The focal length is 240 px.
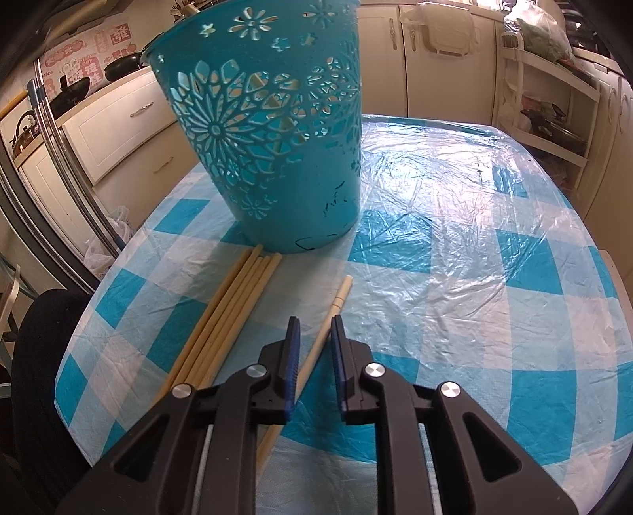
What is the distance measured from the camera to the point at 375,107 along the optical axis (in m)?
0.85

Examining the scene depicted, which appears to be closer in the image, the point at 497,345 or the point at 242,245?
the point at 497,345

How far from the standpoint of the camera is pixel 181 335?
0.14 metres

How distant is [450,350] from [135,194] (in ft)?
4.16

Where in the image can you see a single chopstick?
[336,308]

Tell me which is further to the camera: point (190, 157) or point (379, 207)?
point (190, 157)

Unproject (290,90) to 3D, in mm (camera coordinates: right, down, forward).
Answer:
(-11, -76, 86)

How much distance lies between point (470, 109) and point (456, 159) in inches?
31.84

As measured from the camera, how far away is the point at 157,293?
0.559 ft

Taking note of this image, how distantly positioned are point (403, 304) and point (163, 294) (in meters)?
0.18

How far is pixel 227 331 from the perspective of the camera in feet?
0.45

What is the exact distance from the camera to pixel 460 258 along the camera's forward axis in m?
0.14

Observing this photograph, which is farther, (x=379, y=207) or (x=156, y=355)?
(x=379, y=207)

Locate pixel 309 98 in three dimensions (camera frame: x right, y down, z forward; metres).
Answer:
(-0.003, -0.076, 0.092)

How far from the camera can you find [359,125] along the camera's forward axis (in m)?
0.13

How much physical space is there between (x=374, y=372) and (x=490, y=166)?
10.49 inches

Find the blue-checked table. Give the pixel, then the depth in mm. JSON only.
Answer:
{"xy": [474, 222], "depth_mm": 162}

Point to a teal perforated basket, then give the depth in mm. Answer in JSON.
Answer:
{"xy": [273, 131], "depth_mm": 100}

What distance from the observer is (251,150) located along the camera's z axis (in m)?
0.11

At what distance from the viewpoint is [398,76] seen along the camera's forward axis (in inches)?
27.56
